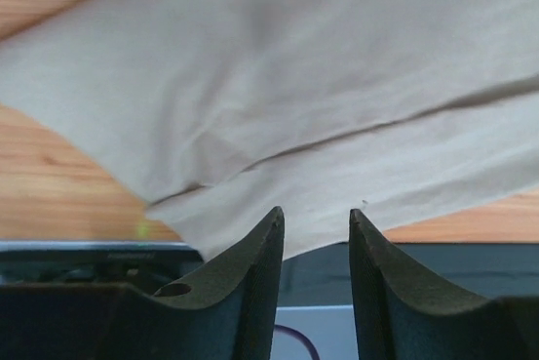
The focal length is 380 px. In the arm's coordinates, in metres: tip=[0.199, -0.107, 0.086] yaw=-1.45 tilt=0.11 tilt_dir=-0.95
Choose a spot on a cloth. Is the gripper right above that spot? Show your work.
Cloth: pixel (341, 74)
Going straight down, the gripper lands at: (302, 97)
Error right in the picture ≈ 0.020 m
Error up in the picture ≈ 0.013 m
Picture right, in the arm's axes = (cos(yaw), sin(yaw)) = (cos(-1.45), sin(-1.45)) = (0.121, -0.993)
Picture up, in the arm's axes = (-sin(yaw), cos(yaw)) = (0.993, 0.121)
Move = error right * picture right + error up * picture up = 0.020 * (0.121, -0.993) + 0.013 * (0.993, 0.121) = (0.015, -0.018) m
Goal = tip + move = (0.199, -0.107) + (0.015, -0.018) = (0.214, -0.125) m
Length of the move = sqrt(0.015^2 + (-0.018)^2) = 0.023 m
Lined up (within 0.02 m)? 0.023 >= 0.02, so no
